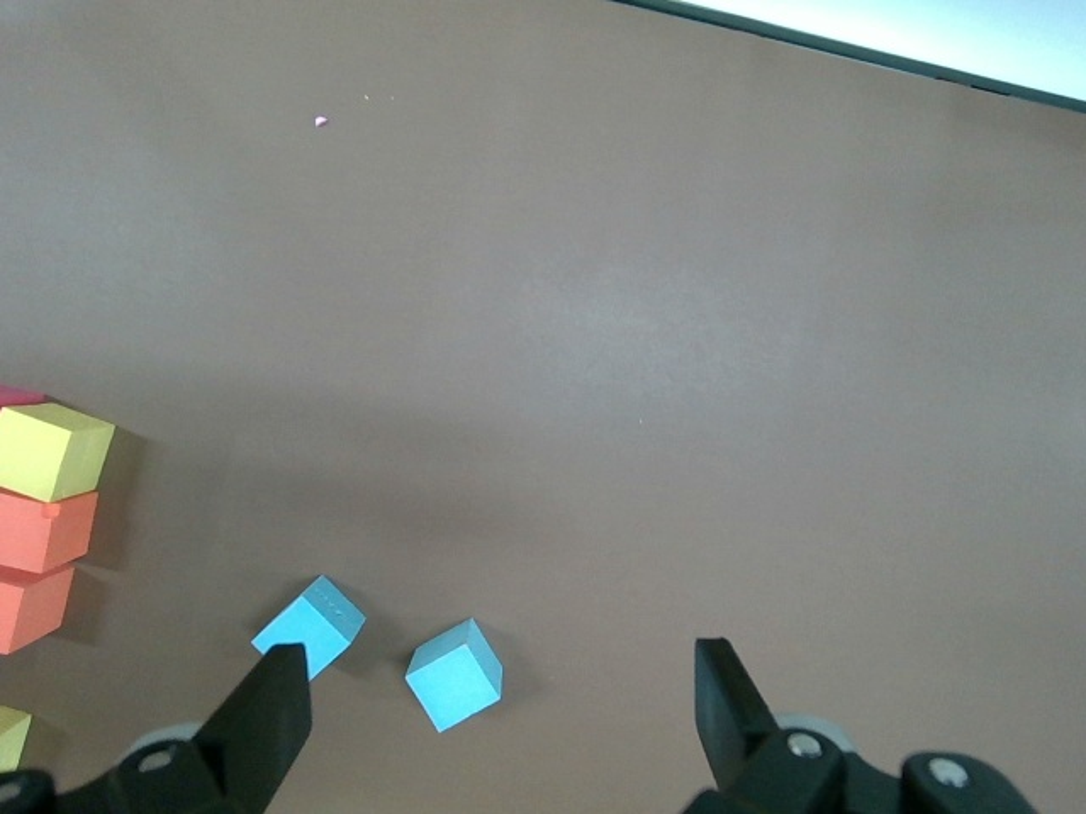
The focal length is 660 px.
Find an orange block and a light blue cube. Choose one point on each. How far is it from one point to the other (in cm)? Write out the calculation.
Orange block: at (43, 535), depth ≈ 53.5 cm
Light blue cube: at (453, 674), depth ≈ 56.0 cm
Gap across the image ≈ 35.7 cm
Depth gap = 56.0 - 53.5 = 2.5 cm
Straight-line distance = sqrt(gap across the image^2 + depth gap^2) = sqrt(35.7^2 + 2.5^2) = 35.8 cm
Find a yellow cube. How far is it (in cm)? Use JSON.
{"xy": [55, 448], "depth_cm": 53.1}
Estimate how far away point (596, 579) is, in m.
0.616
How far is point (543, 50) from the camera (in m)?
0.584
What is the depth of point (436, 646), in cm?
58.9
